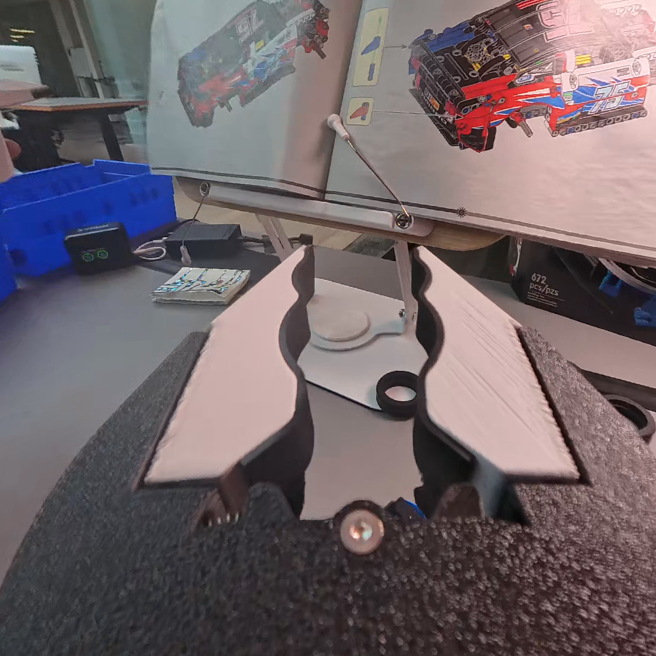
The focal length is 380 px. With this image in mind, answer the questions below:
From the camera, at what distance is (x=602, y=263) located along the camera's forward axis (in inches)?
13.95

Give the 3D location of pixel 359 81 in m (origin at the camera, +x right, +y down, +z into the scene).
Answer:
(0.023, -0.173, 0.243)

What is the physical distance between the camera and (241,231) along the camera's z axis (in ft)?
2.16

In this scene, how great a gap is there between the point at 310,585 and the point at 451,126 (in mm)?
246

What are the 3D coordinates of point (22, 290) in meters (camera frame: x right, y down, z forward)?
(-0.411, -0.060, 0.562)

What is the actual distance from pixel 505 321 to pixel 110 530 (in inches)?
3.46

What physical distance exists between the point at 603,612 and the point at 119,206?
0.76m

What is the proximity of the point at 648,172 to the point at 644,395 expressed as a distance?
210mm

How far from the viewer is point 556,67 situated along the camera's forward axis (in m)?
0.20

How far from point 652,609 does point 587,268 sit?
1.345ft

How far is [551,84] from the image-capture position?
0.20 metres

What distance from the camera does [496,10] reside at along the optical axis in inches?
7.78

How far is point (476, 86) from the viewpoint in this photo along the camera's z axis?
8.26 inches

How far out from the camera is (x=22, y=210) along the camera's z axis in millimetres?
539

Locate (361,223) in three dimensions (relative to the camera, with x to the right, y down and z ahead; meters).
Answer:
(0.026, -0.078, 0.264)

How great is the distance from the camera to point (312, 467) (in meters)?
0.29

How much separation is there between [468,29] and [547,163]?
0.10m

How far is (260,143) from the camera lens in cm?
28.5
